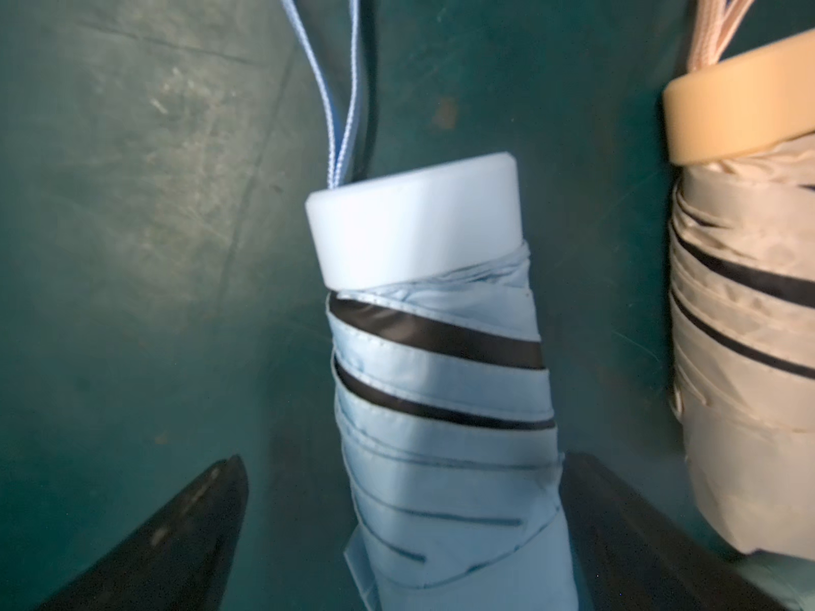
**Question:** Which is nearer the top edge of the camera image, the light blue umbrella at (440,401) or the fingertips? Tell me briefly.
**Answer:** The light blue umbrella at (440,401) is closer to the top edge than the fingertips.

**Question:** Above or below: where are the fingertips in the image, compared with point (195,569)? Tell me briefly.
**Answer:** In the image, the fingertips are above point (195,569).

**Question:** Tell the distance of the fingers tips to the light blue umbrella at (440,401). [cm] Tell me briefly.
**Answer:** Approximately 3.1 cm.

